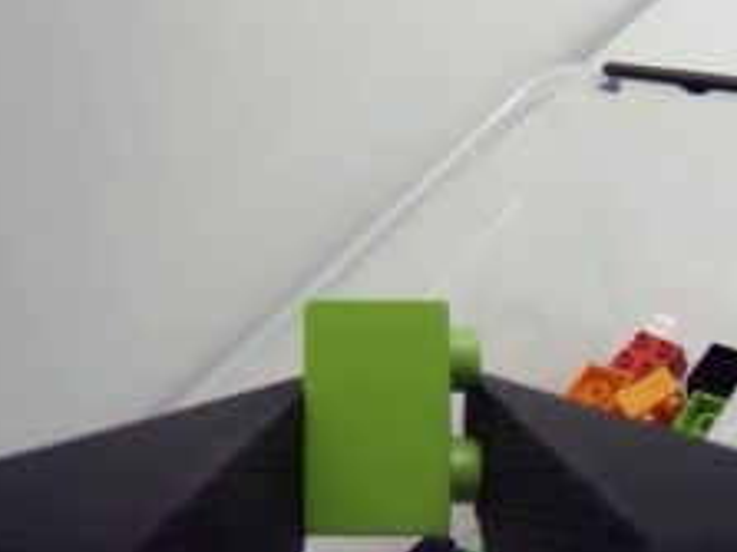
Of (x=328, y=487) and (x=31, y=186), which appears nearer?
(x=328, y=487)

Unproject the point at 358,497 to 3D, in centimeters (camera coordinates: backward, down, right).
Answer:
(-9.4, 2.9, -0.1)

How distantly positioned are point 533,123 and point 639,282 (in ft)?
0.404

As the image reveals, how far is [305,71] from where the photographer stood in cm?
56.5

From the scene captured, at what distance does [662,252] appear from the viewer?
1.241 ft

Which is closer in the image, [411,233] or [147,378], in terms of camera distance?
[411,233]

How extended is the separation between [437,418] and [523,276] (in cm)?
27.2

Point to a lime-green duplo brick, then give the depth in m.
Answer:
(368,368), 0.097 m

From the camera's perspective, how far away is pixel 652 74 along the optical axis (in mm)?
303

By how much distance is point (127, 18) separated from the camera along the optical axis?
1.564 ft

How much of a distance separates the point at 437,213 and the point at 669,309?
0.169 meters

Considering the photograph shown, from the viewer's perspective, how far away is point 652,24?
69.3cm

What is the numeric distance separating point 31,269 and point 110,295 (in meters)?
0.065

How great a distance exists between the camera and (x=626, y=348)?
40.7 cm

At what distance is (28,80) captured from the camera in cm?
45.5

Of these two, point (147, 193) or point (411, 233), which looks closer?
point (411, 233)

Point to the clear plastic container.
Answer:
(490, 150)

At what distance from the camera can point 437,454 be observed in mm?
95

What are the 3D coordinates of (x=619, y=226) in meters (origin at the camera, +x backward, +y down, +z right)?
(-0.383, -0.025, 0.133)
